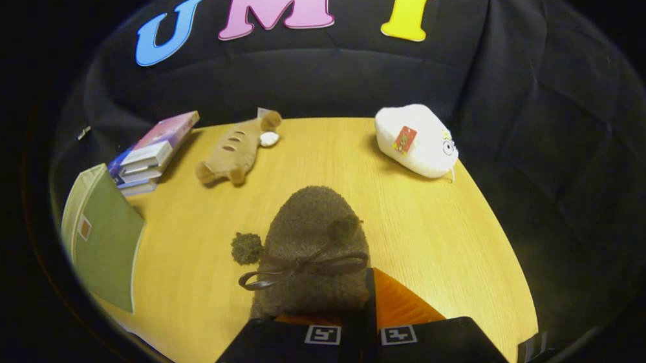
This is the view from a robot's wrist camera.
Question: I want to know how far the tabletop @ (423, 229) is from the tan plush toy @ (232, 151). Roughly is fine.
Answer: approx 39 centimetres

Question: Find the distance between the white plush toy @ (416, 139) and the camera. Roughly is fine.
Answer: It's about 33 centimetres away.

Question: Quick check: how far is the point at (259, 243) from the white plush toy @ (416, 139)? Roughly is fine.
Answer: About 31 centimetres, straight-line.

